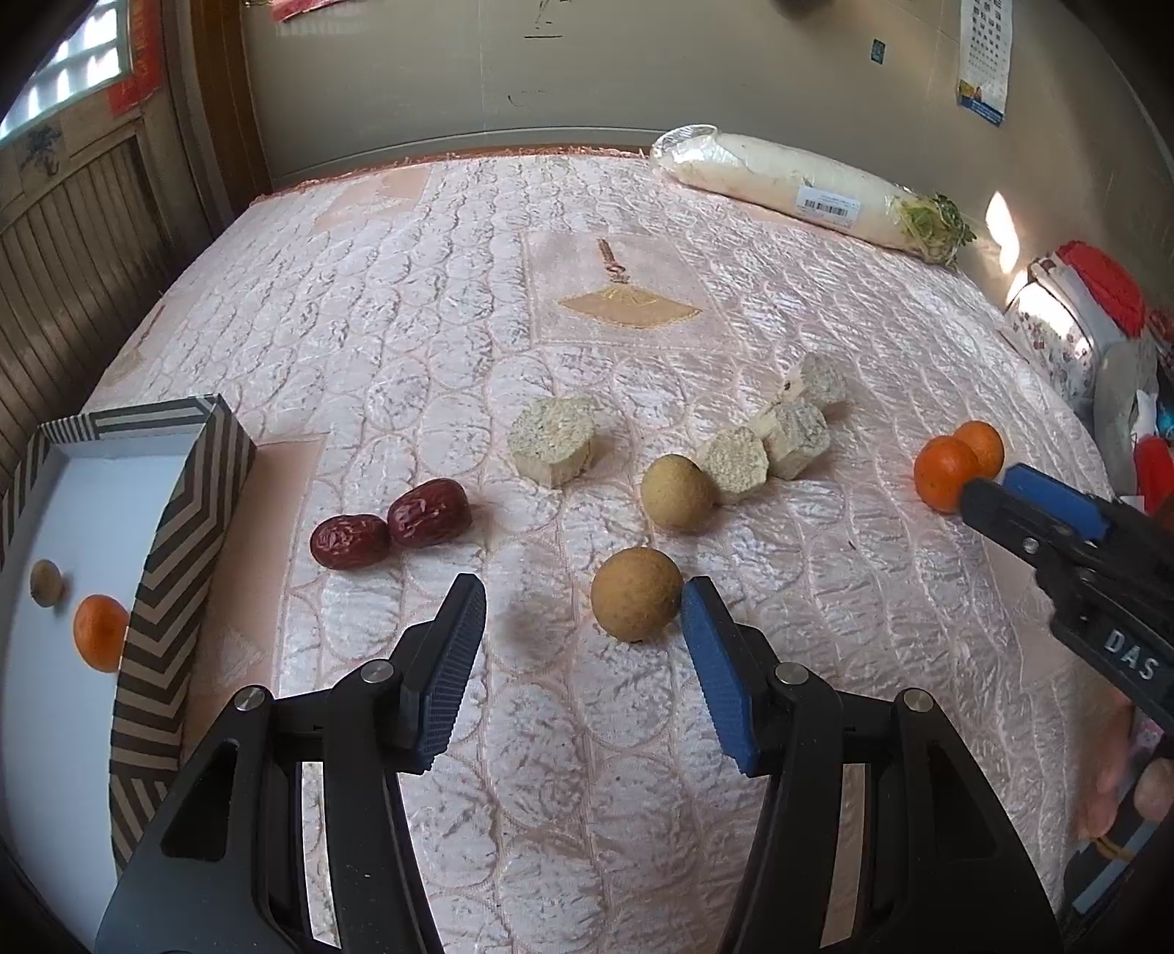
Q1. Which of the small brown fruit at <637, 584> or the plastic-wrapped white radish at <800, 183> has the larger y coordinate if y increases upward in the image?
Options: the plastic-wrapped white radish | the small brown fruit
A1. the plastic-wrapped white radish

Q2. If a depth image from this camera shows near things brighter, would the plastic-wrapped white radish appear darker than the small brown fruit at <637, 584>?
Options: no | yes
A2. yes

Q3. Suppose the image is rotated 180 degrees. Which of the plastic-wrapped white radish or the small brown fruit at <637, 584> would end up nearer the top edge?
Options: the plastic-wrapped white radish | the small brown fruit
A3. the small brown fruit

